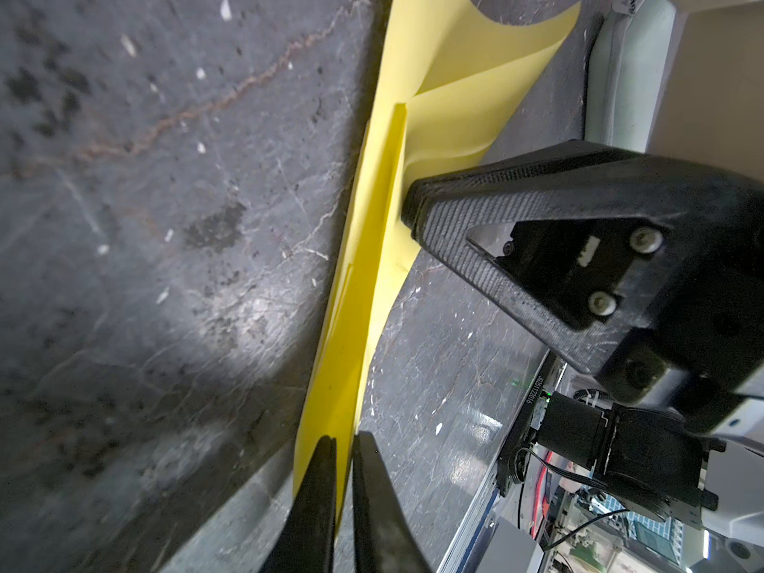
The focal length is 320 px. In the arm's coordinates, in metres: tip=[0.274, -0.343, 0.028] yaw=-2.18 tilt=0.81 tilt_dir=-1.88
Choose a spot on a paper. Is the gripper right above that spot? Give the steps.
Paper: at (366, 297)
Spot straight below the gripper: (308, 428)
Error right in the picture ≈ 0.018 m
Error up in the picture ≈ 0.041 m
Picture right, in the arm's axes = (cos(yaw), sin(yaw)) = (cos(-2.18), sin(-2.18)) = (-0.572, -0.820)
Picture up, in the arm's axes = (-sin(yaw), cos(yaw)) = (0.820, -0.572)
Move = error right × picture right + error up × picture up = 0.018 × (-0.572, -0.820) + 0.041 × (0.820, -0.572) = (0.023, -0.038) m
New position = tip + move = (0.274, -0.343) + (0.023, -0.038) = (0.297, -0.381) m
Distance to move = √(0.023² + (-0.038)²) = 0.044 m
Lined up (within 0.02 m)? 0.044 ≥ 0.02, so no
